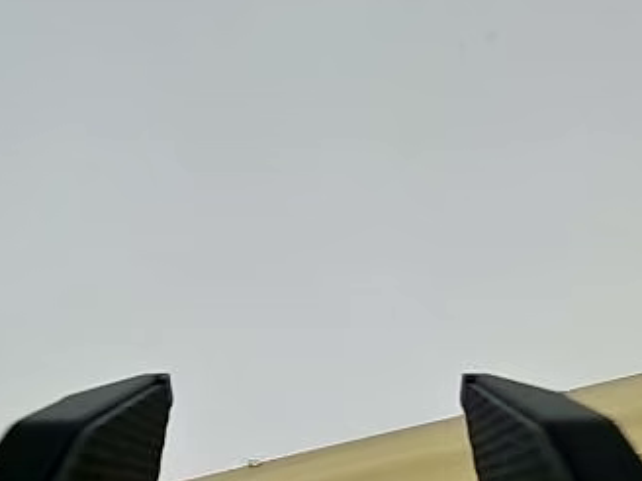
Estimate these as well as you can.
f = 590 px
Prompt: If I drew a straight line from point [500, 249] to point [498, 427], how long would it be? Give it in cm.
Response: The distance is about 62.4 centimeters.

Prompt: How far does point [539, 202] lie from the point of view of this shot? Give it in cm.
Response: Around 67.1 centimeters.

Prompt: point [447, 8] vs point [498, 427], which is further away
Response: Farther: point [447, 8]

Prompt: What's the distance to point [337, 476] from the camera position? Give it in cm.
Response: Maybe 60.7 centimeters.

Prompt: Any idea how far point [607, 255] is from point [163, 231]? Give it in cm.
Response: approx 51.6 centimeters

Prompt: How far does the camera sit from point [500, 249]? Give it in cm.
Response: About 68.0 centimeters.

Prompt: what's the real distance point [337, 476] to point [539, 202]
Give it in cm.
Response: About 37.3 centimeters, straight-line.

